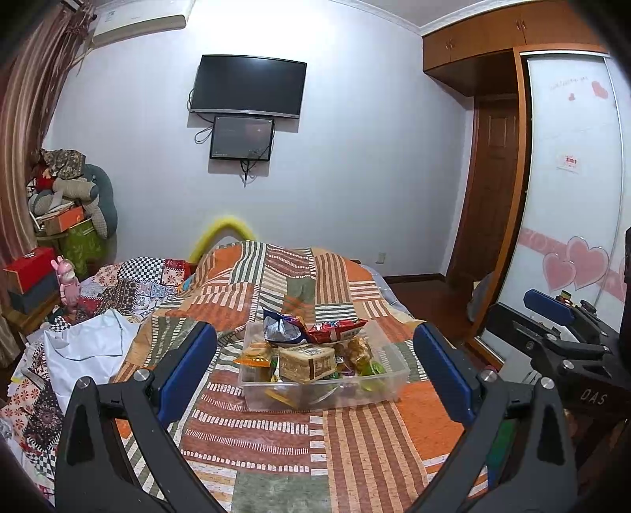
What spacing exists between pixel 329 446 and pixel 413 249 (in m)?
2.132

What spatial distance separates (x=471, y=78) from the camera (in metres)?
1.304

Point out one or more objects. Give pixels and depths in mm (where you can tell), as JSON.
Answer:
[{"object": "red packet", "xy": [339, 330], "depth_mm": 352}, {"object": "wardrobe", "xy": [572, 178]}, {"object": "white cloth", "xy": [85, 347]}, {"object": "silver-blue bag", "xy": [282, 326], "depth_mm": 365}, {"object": "patterned quilt", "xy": [138, 284], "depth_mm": 827}, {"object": "clear plastic bin", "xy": [389, 389]}]

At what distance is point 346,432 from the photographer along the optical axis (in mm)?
272

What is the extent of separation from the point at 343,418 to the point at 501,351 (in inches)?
53.33

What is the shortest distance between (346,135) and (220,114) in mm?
883

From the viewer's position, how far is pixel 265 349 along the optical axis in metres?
0.341

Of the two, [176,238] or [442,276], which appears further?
[442,276]

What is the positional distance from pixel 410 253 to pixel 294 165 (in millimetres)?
1324

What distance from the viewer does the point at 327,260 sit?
938mm

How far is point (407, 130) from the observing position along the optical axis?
169.9 cm

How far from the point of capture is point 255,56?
3.731 ft

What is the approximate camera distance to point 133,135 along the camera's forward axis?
44.47 inches

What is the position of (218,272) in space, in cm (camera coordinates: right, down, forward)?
(-32.7, 5.9, 76.4)

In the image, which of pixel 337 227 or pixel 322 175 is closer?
pixel 322 175

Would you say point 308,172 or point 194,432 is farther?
point 308,172

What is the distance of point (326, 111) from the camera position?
58.40 inches

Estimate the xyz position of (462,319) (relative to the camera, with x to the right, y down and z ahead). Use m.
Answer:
(1.193, 0.525, 1.673)
